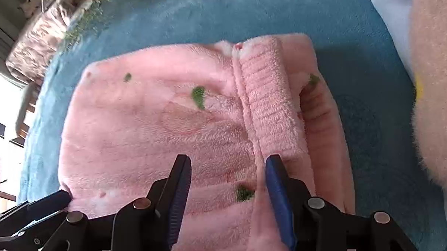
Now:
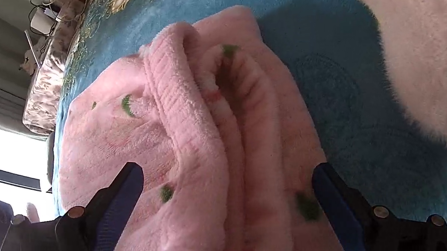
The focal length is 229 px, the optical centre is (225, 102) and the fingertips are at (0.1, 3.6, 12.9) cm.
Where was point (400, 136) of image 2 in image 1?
[401, 177]
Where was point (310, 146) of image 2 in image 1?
[348, 172]
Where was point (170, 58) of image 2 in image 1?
[274, 73]
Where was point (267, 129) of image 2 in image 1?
[335, 155]
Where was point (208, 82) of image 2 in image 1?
[296, 103]
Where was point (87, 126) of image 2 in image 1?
[123, 99]
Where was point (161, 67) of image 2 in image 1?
[261, 77]
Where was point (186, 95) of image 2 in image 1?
[288, 112]
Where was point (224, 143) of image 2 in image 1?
[310, 160]
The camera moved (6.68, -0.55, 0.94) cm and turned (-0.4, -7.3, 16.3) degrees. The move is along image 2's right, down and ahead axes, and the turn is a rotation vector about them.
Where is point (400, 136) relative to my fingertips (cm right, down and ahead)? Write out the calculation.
Match in image 1: (401, 177)
Lens distortion: too large to triangulate
Depth by eye ≈ 10.9 cm
Right of the camera ≈ 10.7 cm
Down from the camera ≈ 2.1 cm
Offset = (right, down, depth) - fingertips = (10.7, 2.1, 10.9) - (0.1, 3.6, 12.9) = (10.6, -1.5, -2.0) cm
Between the fingers? no
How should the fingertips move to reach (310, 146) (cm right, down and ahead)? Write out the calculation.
Match in image 1: (348, 172)
Lens distortion: too large to triangulate
Depth by eye ≈ 12.0 cm
Right of the camera ≈ 4.7 cm
Down from the camera ≈ 2.5 cm
Offset = (right, down, depth) - fingertips = (4.7, 2.5, 12.0) - (0.1, 3.6, 12.9) = (4.6, -1.1, -0.9) cm
Between the fingers? maybe
